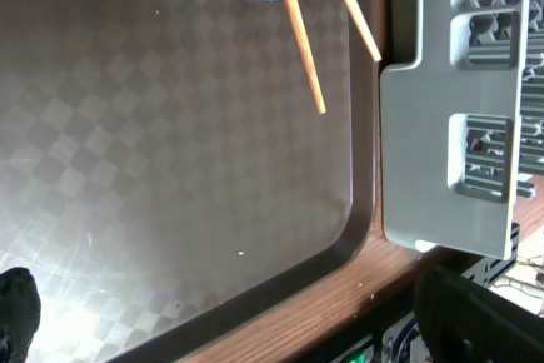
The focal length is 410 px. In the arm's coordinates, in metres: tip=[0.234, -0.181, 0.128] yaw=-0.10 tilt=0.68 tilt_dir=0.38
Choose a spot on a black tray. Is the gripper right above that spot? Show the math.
Black tray: pixel (108, 152)
Spot straight below the gripper: (66, 175)
Offset right in the picture ≈ 0.021 m
Offset up in the picture ≈ 0.009 m
Picture right, in the arm's axes = (cos(yaw), sin(yaw)) = (cos(-0.10), sin(-0.10)) = (0.995, -0.100)
Picture up, in the arm's axes = (-sin(yaw), cos(yaw)) = (0.100, 0.995)
Move = offset right * picture right + offset up * picture up = 0.021 * (0.995, -0.100) + 0.009 * (0.100, 0.995) = (0.022, 0.007) m
Goal = tip + move = (0.234, -0.181) + (0.022, 0.007) = (0.256, -0.174) m
Length of the move = sqrt(0.022^2 + 0.007^2) = 0.023 m
Lined up (within 0.02 m)? 0.023 >= 0.02, so no
